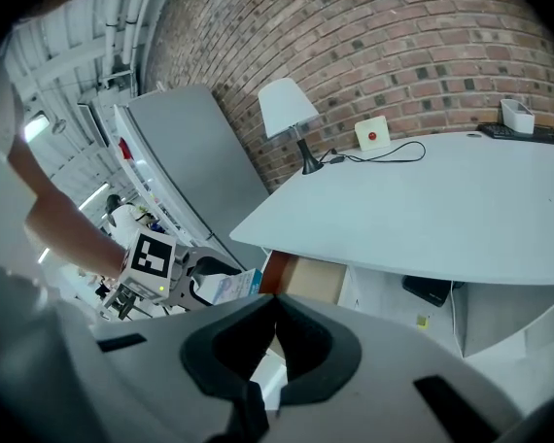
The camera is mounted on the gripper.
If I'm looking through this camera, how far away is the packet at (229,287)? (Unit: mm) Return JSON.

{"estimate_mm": 259}

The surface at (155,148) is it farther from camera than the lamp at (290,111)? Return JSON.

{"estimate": true}

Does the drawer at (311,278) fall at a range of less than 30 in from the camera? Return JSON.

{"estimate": true}

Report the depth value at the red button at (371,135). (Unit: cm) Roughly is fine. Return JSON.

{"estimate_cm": 43}

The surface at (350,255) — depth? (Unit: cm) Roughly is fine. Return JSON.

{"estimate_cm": 19}

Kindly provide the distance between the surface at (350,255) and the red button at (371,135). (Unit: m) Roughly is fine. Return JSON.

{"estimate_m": 0.50}

